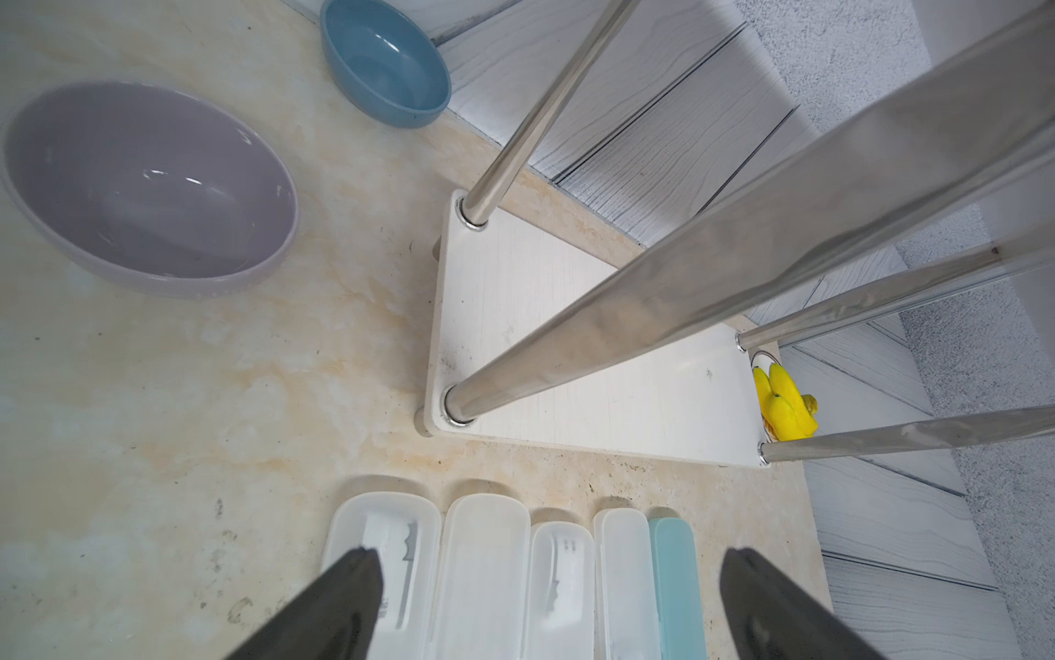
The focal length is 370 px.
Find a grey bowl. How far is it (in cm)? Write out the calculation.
Position in the image: (149, 188)
Edges: (113, 280), (183, 93)
Size in the image = √((183 − 113)² + (280 − 93)²) = 200 px
True size ≈ 11.2 cm
Depth = focal length × true size ÷ size in the image = 370 × 11.2 ÷ 200 = 20.7 cm
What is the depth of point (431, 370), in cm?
26.6
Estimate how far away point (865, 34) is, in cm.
36.7
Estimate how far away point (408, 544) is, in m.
0.264
